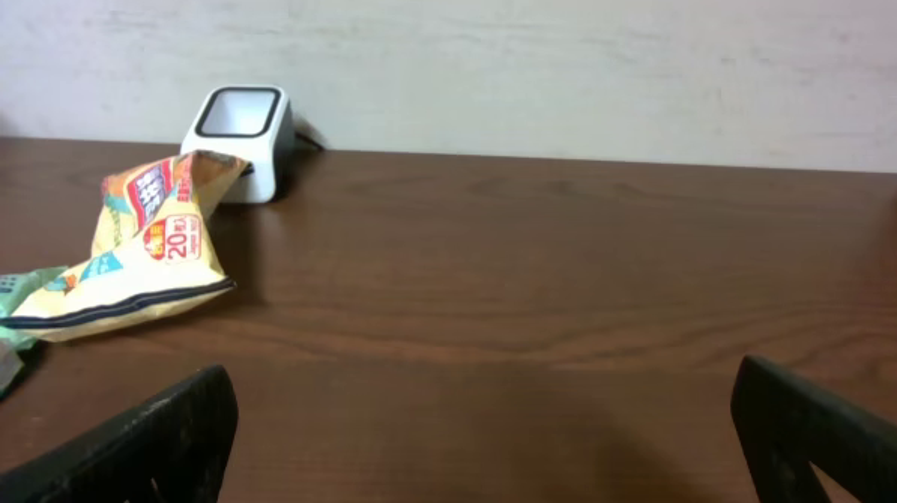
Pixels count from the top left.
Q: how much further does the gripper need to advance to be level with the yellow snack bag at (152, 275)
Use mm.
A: Ignoring sideways offset, the yellow snack bag at (152, 275) is ahead of the fingertips along the tool axis by 191 millimetres.
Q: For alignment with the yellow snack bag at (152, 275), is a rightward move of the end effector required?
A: No.
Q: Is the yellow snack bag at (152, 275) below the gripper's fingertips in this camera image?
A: No.
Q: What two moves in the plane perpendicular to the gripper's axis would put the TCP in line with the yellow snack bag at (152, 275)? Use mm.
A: To center the yellow snack bag at (152, 275) on the tool axis, the gripper moves 205 millimetres to the left and 80 millimetres down.
